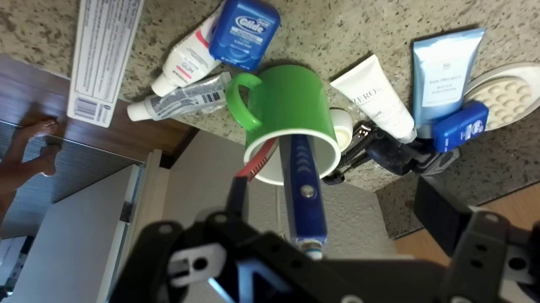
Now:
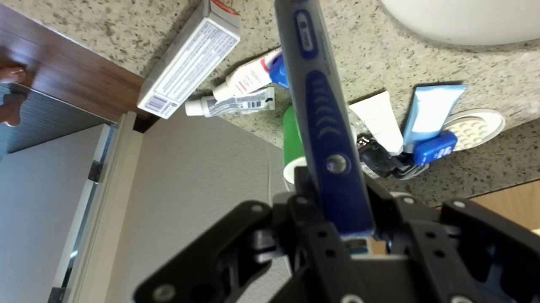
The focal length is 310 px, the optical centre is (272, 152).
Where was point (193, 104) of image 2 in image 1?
[136, 106]
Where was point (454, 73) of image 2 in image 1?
[462, 14]
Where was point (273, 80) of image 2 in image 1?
[214, 56]
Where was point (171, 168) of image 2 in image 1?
[194, 200]
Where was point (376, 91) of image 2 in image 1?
[360, 58]
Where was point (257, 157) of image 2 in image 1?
hidden
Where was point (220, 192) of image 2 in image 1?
hidden
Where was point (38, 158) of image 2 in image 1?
[77, 205]
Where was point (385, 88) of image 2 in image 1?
[372, 52]
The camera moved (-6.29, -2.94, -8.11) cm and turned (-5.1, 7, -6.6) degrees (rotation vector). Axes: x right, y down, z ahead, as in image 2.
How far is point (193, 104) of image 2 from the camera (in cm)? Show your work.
Same point in image 1: (136, 106)
Lens distortion: small
Corrected for the turn = (136, 106) rotated by (5.1, -7, 6.6) degrees = (93, 54)
Shift in x = 93 − 193 = -100 px
Pixels from centre = 93 − 272 = -179 px
Depth = (focal length × move right − pixels from centre × move ahead) ÷ shift = (310 × (-6.29) − (-179) × (-8.11)) ÷ (-100) = (-1949.9 − 1451.69) ÷ (-100) = -3401.59 ÷ (-100) = 34.0 cm
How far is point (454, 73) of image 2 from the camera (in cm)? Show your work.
Same point in image 1: (462, 14)
Lens distortion: small
Corrected for the turn = (462, 14) rotated by (5.1, -7, 6.6) degrees = (435, 11)
Shift in y = 11 − 73 = -62 px
Pixels from centre = 11 − 152 = -141 px
Depth = (focal length × move down − pixels from centre × move ahead) ÷ shift = (310 × (-2.94) − (-141) × (-8.11)) ÷ (-62) = (-911.4 − 1143.51) ÷ (-62) = -2054.91 ÷ (-62) = 33.1 cm
